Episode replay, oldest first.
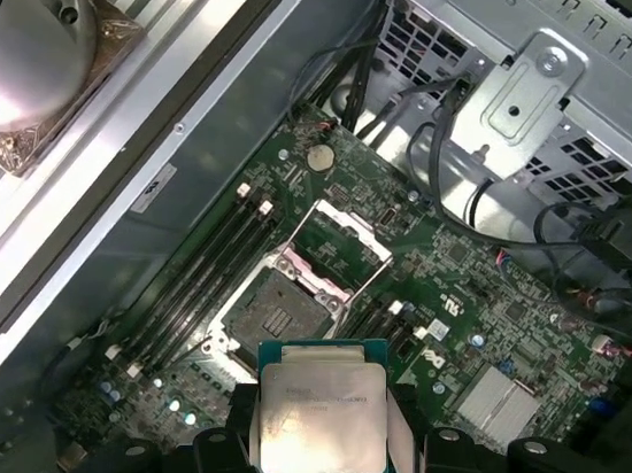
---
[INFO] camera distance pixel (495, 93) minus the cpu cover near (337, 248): -75 millimetres
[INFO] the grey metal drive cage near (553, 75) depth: 264 millimetres
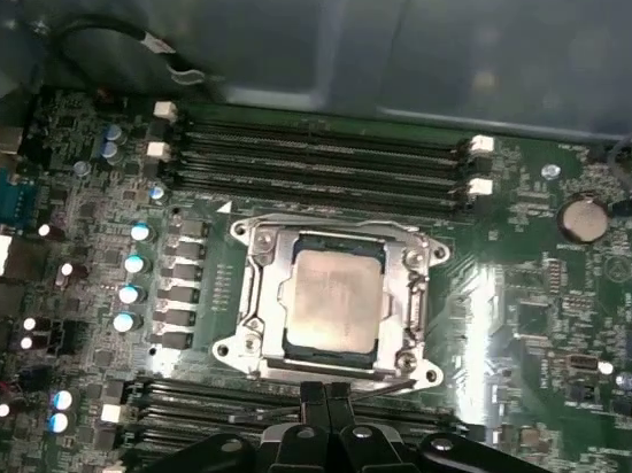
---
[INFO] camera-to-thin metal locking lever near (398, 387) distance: 203 millimetres
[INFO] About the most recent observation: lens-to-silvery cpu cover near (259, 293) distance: 206 millimetres
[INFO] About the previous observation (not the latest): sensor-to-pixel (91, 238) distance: 187 millimetres
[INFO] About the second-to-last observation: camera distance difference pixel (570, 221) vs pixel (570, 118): 94 millimetres
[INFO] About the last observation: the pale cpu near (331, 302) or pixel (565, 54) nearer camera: pixel (565, 54)
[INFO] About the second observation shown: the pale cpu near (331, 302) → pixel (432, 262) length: 52 millimetres
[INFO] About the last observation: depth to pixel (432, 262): 214 millimetres
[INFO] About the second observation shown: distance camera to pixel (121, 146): 219 millimetres
